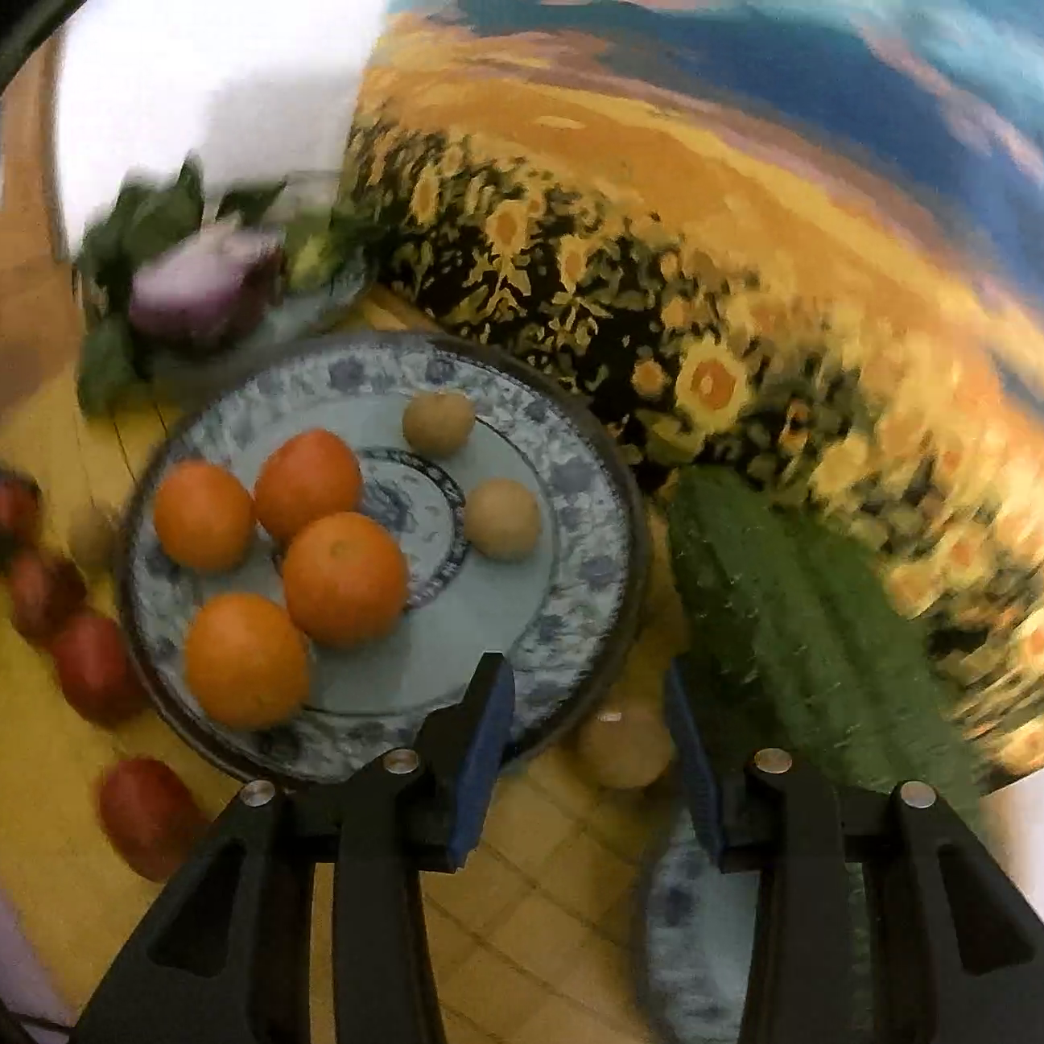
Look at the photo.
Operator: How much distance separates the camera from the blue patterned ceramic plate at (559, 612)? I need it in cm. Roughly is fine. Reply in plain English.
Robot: Depth: 15 cm.
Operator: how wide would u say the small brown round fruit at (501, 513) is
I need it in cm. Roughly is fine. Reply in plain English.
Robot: About 2 cm, judging by the image.
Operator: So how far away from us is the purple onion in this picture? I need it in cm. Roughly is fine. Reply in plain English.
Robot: Approximately 13 cm.
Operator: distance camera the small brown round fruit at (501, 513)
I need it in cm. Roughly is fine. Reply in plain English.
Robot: 14 cm, roughly.
